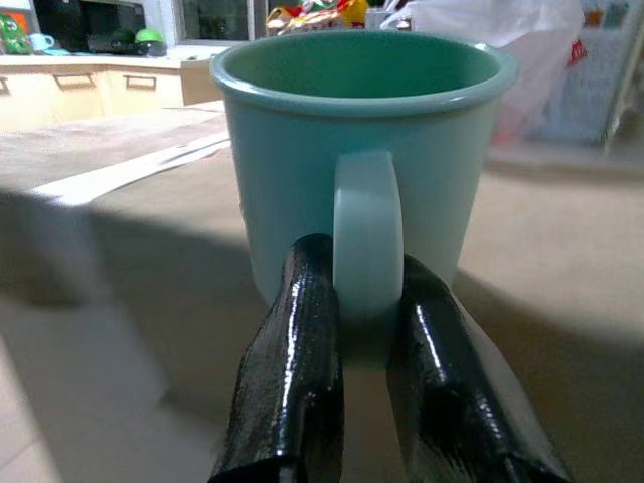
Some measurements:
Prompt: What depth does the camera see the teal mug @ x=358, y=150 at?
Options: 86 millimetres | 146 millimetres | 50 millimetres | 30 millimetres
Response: 86 millimetres

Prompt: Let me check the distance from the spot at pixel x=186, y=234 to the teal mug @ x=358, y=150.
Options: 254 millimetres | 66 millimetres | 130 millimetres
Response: 130 millimetres

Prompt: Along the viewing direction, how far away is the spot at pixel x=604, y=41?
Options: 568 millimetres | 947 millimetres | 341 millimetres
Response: 341 millimetres

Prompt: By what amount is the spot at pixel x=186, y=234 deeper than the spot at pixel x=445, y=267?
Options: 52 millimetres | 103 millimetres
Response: 52 millimetres

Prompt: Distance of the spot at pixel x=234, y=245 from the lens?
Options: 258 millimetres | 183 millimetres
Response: 183 millimetres

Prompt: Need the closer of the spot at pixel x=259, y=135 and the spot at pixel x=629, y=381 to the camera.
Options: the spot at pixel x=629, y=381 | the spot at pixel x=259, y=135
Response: the spot at pixel x=259, y=135

